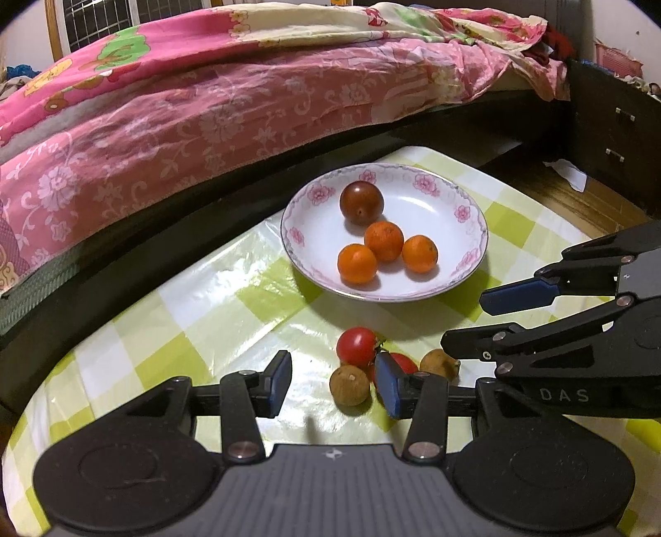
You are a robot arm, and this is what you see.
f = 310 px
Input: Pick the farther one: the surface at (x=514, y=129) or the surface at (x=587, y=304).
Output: the surface at (x=514, y=129)
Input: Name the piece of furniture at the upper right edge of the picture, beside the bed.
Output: A dark cabinet with drawers
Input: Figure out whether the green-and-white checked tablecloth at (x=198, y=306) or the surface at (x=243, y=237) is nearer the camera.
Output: the green-and-white checked tablecloth at (x=198, y=306)
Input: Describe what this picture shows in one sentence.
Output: Black gripper jaws with blue tips reach over a checked tablecloth holding a floral-rimmed dish of small round fruits, with more fruits and tomatoes in front of it and a pink-covered bed behind.
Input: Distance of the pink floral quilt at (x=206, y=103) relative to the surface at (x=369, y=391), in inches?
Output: 11.0 inches
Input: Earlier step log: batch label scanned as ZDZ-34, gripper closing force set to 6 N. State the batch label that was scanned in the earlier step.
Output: ZDZ-34
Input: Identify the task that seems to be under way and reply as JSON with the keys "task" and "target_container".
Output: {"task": "sorting small fruits and tomatoes on a table, apparently by placing some in a dish", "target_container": "white dish with a pink floral rim"}
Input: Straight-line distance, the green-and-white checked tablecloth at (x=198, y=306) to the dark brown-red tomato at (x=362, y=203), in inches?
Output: 6.9 inches
